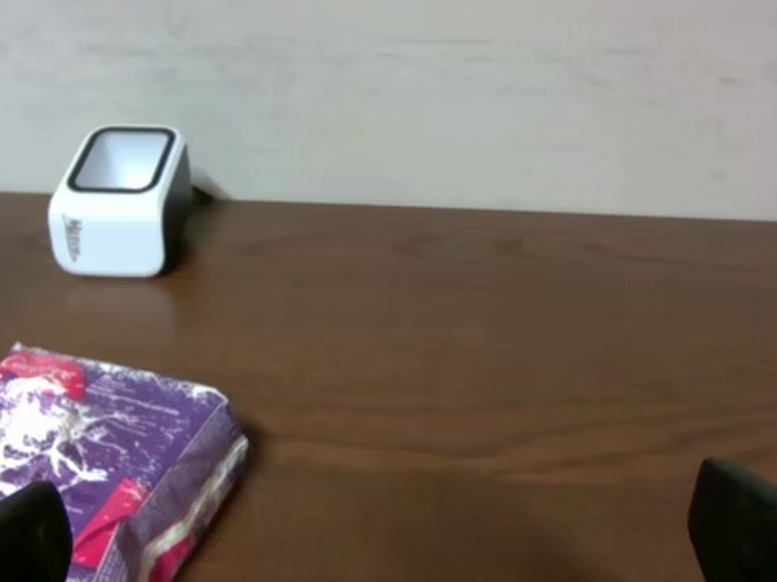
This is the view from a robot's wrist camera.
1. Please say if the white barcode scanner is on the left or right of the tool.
Left
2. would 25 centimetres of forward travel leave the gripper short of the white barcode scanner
Yes
